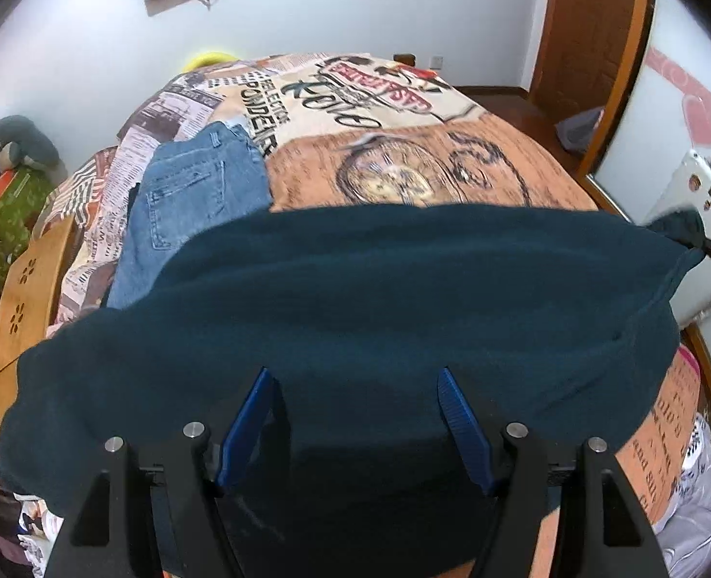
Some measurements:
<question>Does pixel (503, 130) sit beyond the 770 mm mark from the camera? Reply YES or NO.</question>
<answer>NO</answer>
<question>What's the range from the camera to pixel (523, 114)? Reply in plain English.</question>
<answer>The camera is 1450 mm from pixel (523, 114).</answer>
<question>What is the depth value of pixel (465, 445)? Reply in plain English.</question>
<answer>The depth is 76 mm.</answer>
